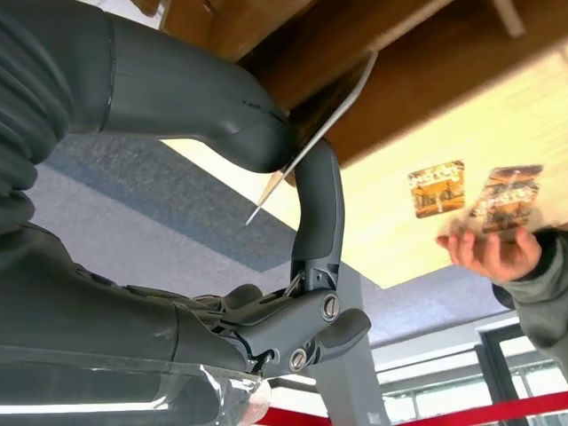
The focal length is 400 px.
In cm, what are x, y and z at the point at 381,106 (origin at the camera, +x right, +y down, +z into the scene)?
(3.9, -4.3, 15.8)

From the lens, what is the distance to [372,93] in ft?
0.533

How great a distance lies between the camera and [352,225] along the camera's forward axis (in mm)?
494

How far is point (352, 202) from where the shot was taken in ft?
1.481

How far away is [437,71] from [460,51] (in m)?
0.011

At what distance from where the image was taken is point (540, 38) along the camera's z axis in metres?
0.127

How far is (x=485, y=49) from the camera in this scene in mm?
139

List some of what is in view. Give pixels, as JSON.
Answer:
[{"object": "thin white key card", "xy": [329, 110]}]

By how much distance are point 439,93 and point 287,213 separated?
12.87 inches

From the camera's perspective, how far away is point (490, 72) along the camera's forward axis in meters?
0.135

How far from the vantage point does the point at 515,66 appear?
0.427 feet

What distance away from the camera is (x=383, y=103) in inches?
6.20

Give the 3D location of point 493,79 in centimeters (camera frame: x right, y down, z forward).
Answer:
(7.3, -4.7, 13.4)
